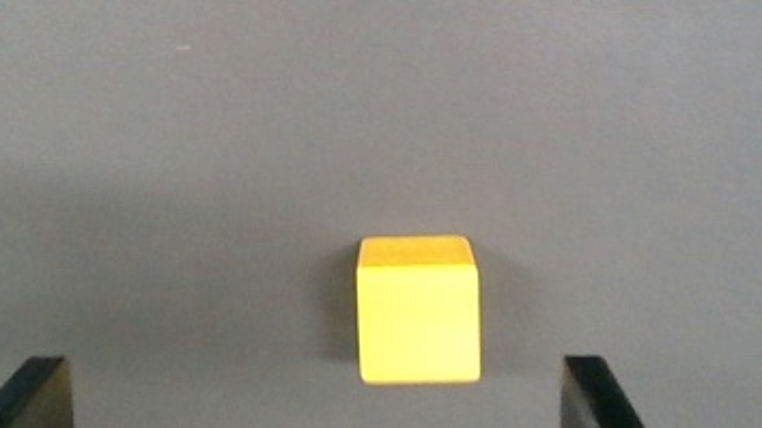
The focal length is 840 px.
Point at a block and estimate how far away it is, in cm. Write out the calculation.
Position in the image: (418, 280)
Opposite edges: (416, 238), (420, 382)
Span in the image = sqrt((420 - 416)^2 + (382 - 238)^2) = 144 px
Real span ≈ 6.2 cm
Depth = focal length * real span / span in the image = 840 * 6.2 / 144 = 36.2 cm
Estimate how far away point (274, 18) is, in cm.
38.8
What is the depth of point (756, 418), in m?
0.394
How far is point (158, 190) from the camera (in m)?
0.395
